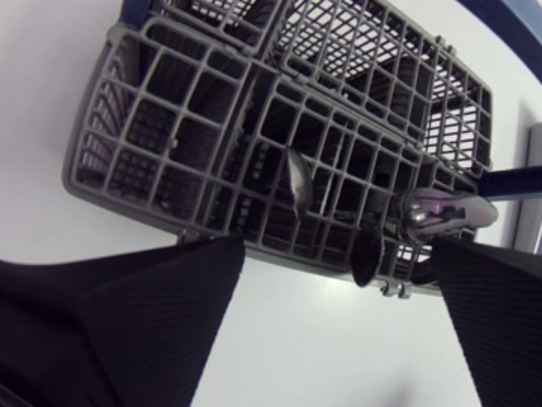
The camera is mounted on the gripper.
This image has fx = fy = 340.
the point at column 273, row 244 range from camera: 14.1 centimetres
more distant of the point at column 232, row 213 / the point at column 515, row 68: the point at column 515, row 68
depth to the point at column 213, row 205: 13.0 centimetres
